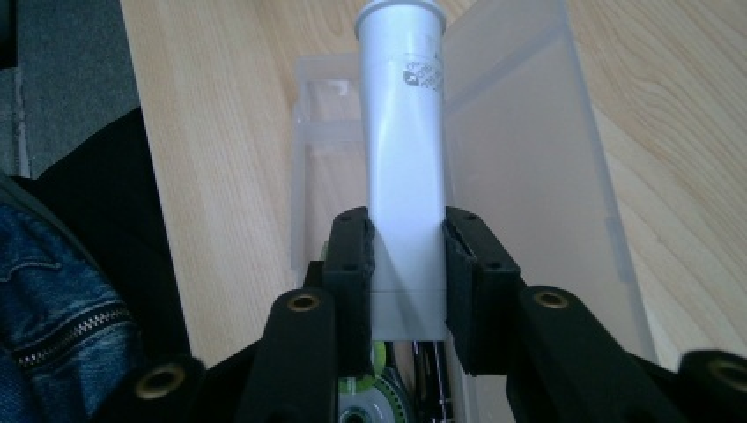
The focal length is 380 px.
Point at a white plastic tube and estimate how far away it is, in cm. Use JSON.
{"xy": [400, 25], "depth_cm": 10.4}
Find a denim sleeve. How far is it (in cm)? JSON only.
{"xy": [71, 348], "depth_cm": 19.2}
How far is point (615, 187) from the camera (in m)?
0.198
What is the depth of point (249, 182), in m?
0.206
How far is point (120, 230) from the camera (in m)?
0.266
